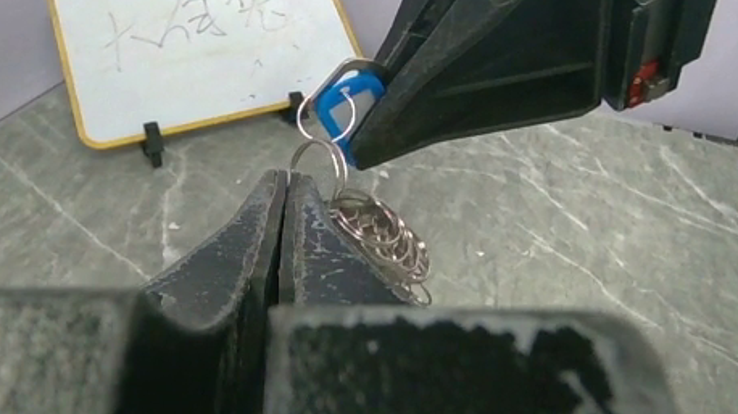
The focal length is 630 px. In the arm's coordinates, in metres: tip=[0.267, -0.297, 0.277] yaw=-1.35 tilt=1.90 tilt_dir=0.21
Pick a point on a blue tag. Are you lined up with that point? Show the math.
Blue tag: at (340, 118)
Going straight down, the gripper lands: below the picture
Offset right in the picture ≈ 0.005 m
Offset up in the picture ≈ 0.054 m
Picture right, in the arm's axes = (cos(yaw), sin(yaw)) = (cos(-1.35), sin(-1.35)) = (0.219, -0.976)
Picture up, in the arm's axes = (-sin(yaw), cos(yaw)) = (0.976, 0.219)
Move = offset right · picture right + offset up · picture up = 0.005 · (0.219, -0.976) + 0.054 · (0.976, 0.219) = (0.054, 0.007) m
New position = tip + move = (0.267, -0.297) + (0.054, 0.007) = (0.321, -0.290) m
Length of the move = √(0.054² + 0.007²) = 0.054 m
Lined up (within 0.02 m)? 0.054 ≥ 0.02, so no
